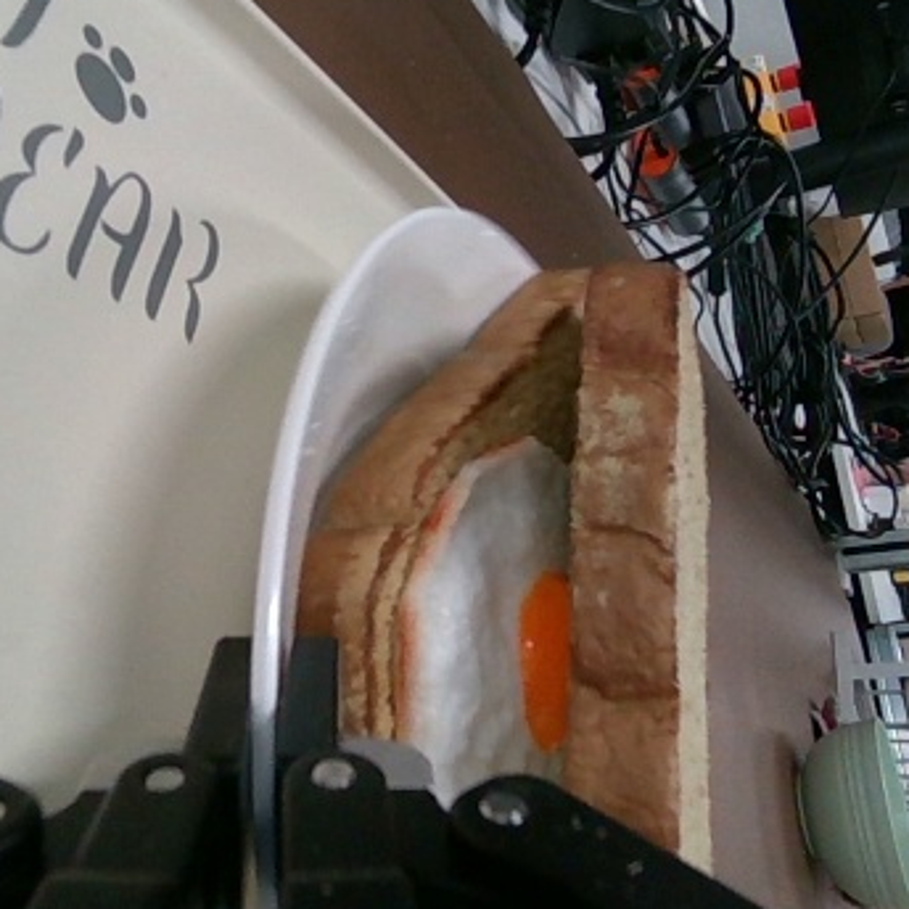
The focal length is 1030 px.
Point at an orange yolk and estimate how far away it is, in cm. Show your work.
Position in the image: (545, 617)
Opposite edges: (544, 574), (544, 749)
Size in pixels = 749 - 574 = 175 px
True size ≈ 3.3 cm
Distance = focal length · true size / size in pixels = 1030 · 3.3 / 175 = 19.4 cm
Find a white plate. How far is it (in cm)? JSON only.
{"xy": [426, 284], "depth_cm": 22.6}
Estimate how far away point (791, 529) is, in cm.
93.5
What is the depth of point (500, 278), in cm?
25.2
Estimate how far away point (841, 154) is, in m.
0.901
